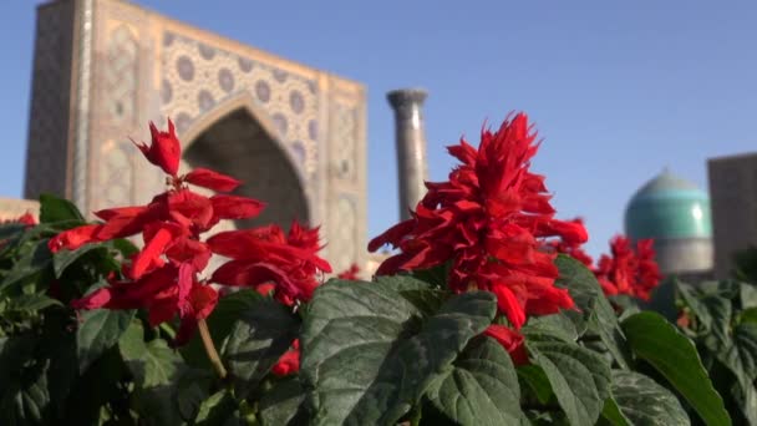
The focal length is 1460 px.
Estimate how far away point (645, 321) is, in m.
0.710
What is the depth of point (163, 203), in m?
0.679
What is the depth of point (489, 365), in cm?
66.3
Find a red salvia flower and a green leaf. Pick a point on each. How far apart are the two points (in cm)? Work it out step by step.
Red salvia flower: at (163, 243), depth ≈ 67.5 cm
Green leaf: at (592, 305), depth ≈ 68.9 cm
Difference in the image plane ≈ 20.2 cm
Depth difference = 68.9 − 67.5 = 1.4 cm
Straight-line distance = √(difference in the image plane² + depth difference²) = √(20.2² + 1.4²) = 20.2 cm
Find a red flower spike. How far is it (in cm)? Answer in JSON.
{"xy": [488, 226], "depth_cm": 67.4}
